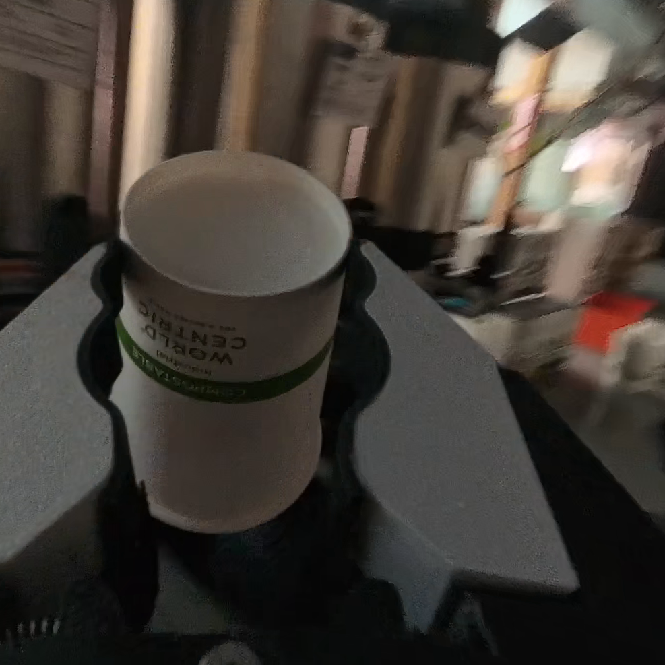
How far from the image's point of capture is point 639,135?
5320mm

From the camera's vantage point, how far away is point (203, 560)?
0.48 m

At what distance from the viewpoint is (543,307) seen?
1136 millimetres

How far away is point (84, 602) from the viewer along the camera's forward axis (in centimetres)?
5.6

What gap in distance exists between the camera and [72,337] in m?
0.09

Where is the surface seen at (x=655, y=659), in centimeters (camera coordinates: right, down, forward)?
(3.1, 3.2, 6.3)

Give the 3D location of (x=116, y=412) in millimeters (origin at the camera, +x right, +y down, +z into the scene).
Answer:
(-33, 12, 78)

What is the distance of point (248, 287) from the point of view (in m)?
0.13

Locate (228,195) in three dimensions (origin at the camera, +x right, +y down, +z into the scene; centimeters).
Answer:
(-3.0, -3.8, 14.4)

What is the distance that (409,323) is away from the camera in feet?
0.35

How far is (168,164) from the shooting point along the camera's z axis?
146mm

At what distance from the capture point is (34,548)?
60 millimetres
